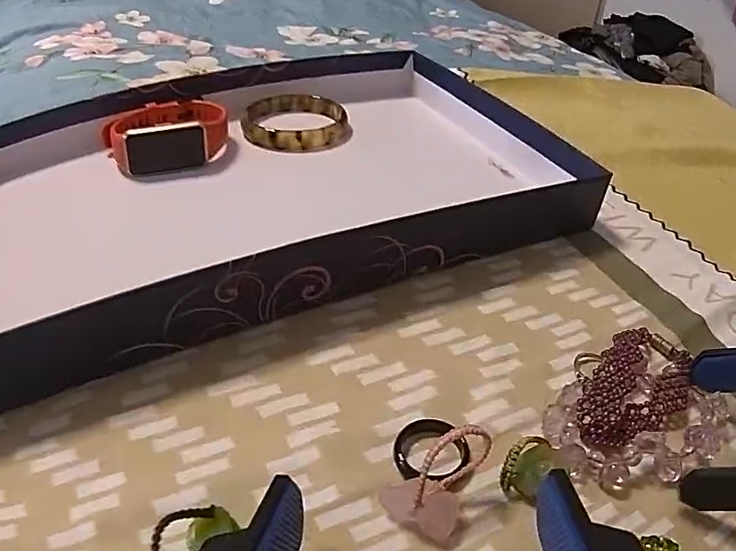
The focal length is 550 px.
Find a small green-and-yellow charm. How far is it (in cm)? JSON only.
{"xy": [534, 456], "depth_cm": 15.4}
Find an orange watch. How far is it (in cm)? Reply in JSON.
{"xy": [177, 134], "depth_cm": 23.8}
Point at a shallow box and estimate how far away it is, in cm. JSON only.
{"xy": [63, 271], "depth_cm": 19.3}
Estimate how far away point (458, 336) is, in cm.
19.8
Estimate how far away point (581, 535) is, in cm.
9.4
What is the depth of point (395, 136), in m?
0.30
